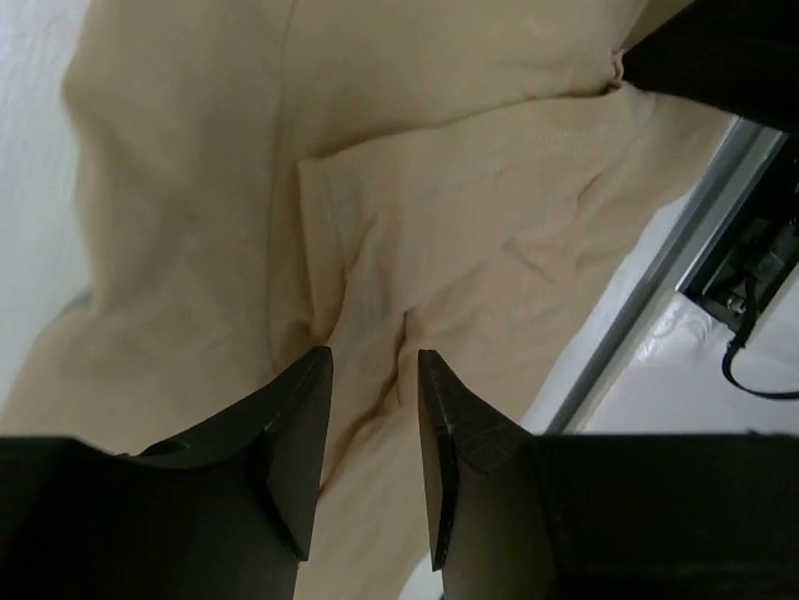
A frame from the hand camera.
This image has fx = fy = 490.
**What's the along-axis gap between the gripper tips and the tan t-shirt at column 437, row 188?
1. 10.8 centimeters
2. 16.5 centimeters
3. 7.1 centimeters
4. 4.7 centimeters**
3.

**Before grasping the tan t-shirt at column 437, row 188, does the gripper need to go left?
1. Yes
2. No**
2.

